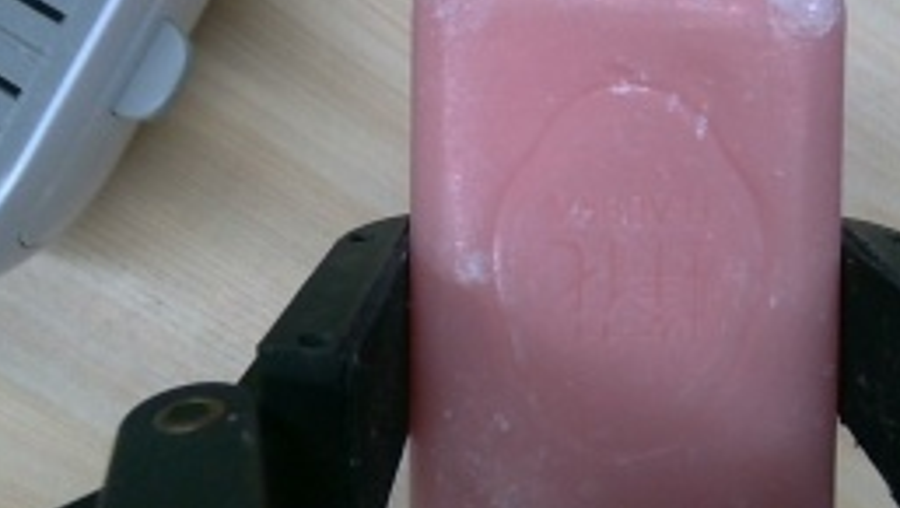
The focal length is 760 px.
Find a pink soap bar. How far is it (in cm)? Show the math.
Location: (628, 208)
Opposite edges: (414, 257), (837, 263)
Span in the image = √((837 − 414)² + (263 − 257)²) = 423 px
Real span ≈ 5.0 cm
Depth = focal length × real span / span in the image = 760 × 5.0 / 423 = 9.0 cm
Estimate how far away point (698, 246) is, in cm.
8.7
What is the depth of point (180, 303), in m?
0.184
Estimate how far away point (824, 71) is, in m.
0.087
